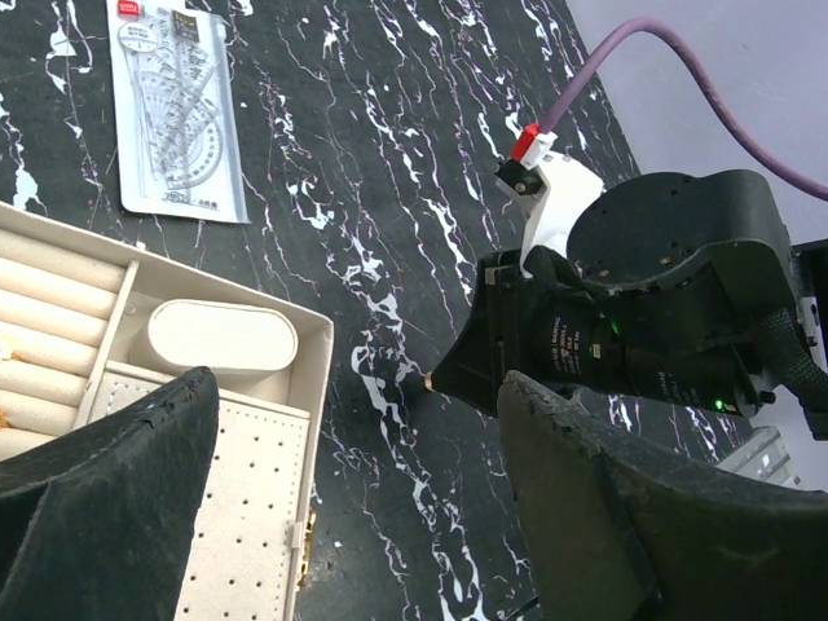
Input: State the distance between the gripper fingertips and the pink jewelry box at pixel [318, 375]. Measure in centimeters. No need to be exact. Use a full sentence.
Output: The gap from the gripper tips to the pink jewelry box at pixel [318, 375] is around 14 centimeters.
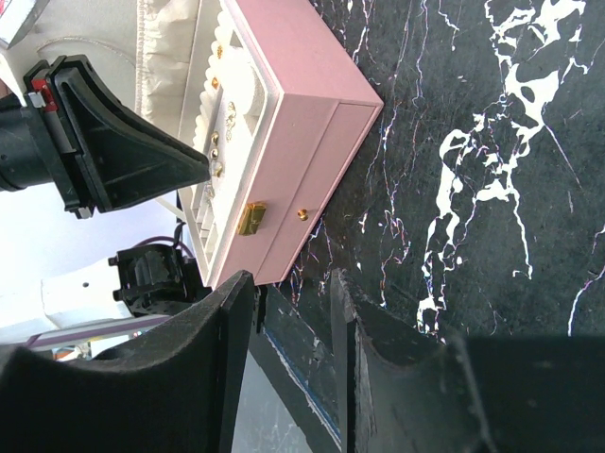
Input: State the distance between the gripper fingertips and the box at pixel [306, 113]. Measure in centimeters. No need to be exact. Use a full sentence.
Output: The gap from the gripper tips to the box at pixel [306, 113] is around 14 centimeters.
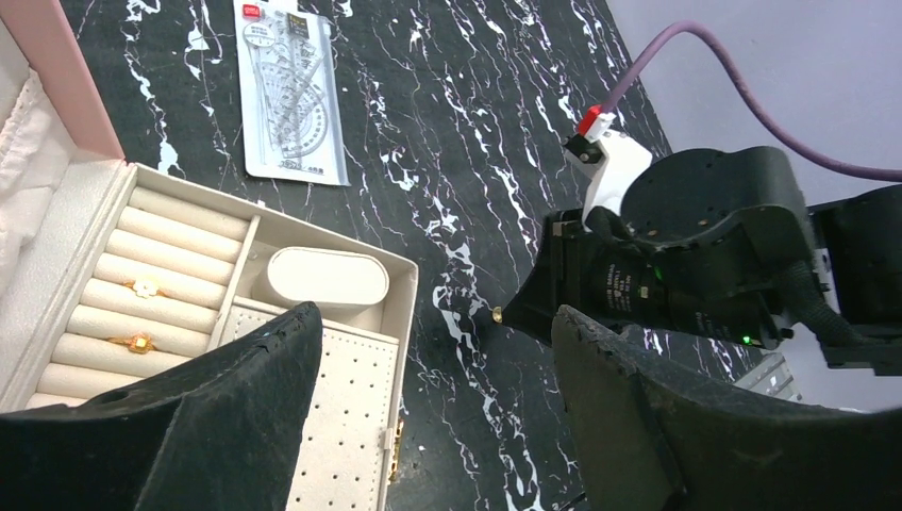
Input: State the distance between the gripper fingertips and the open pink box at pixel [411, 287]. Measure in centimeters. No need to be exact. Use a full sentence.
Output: The gap from the gripper tips to the open pink box at pixel [411, 287] is around 14 centimeters.
